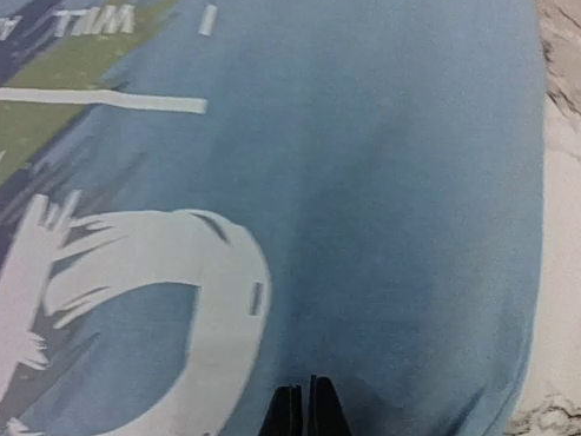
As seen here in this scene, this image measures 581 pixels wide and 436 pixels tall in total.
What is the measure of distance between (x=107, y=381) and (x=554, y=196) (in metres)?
0.141

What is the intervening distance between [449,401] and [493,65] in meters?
0.099

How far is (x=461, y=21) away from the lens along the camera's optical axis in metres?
0.112

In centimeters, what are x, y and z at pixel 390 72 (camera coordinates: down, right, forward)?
(-4.2, 2.9, 11.1)

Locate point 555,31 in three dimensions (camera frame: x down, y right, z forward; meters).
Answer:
(-0.064, 0.093, 0.110)

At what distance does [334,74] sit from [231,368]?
0.282 ft

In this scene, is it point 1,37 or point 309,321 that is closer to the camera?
point 309,321

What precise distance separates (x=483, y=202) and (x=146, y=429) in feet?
0.370

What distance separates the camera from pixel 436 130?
10.7 cm

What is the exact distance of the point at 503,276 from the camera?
99 mm

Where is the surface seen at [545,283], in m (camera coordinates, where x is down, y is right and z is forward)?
(0.020, 0.073, 0.101)

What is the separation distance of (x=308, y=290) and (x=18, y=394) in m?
0.101

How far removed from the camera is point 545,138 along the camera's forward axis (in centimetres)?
10.6

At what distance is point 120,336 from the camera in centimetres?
10.4

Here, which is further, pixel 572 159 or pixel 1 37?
pixel 1 37

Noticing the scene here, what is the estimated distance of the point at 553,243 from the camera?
0.102m

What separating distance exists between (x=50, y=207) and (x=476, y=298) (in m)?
0.127

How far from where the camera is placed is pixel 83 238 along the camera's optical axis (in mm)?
109

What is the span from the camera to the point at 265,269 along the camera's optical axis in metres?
0.105

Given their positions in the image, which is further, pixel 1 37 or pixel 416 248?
pixel 1 37

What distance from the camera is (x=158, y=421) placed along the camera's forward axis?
100 mm
